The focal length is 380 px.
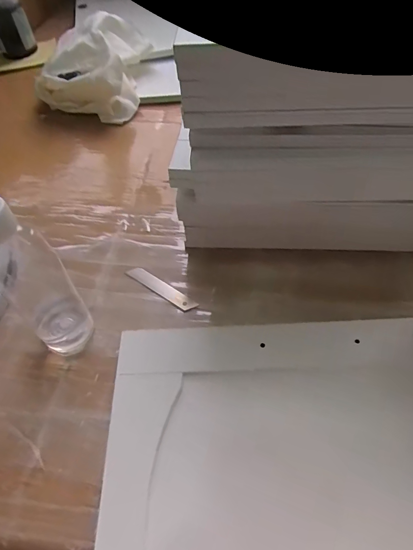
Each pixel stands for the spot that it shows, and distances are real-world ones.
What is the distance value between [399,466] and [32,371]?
35.8 cm

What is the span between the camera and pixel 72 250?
1.624 ft

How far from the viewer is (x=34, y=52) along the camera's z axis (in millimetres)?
849

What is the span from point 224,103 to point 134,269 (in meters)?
0.235

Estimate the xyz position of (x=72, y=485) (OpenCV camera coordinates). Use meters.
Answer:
(-0.119, 0.187, 0.341)

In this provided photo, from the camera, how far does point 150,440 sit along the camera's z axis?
0.348 m

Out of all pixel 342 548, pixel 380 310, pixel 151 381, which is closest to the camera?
pixel 342 548

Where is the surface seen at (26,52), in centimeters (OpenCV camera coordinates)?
(-38.8, -48.1, 82.9)

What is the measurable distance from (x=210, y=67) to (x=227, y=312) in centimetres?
25.4

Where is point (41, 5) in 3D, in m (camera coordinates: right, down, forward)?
(-0.419, -0.684, 0.975)

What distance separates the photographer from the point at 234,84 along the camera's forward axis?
310 millimetres

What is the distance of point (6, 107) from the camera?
83.5cm

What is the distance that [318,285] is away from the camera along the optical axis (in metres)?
0.451

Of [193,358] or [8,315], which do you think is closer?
[193,358]

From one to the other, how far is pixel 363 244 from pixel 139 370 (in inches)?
12.29

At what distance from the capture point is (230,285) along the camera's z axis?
451 mm

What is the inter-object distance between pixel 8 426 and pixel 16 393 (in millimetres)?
39

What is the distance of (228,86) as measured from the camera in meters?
0.308

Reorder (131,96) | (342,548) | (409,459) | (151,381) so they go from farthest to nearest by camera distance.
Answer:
(131,96), (151,381), (409,459), (342,548)

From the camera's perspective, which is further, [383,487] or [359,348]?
[359,348]

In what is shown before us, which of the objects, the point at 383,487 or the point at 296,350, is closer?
the point at 383,487

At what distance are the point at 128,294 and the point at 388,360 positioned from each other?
0.947 ft

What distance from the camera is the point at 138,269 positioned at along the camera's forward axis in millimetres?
476
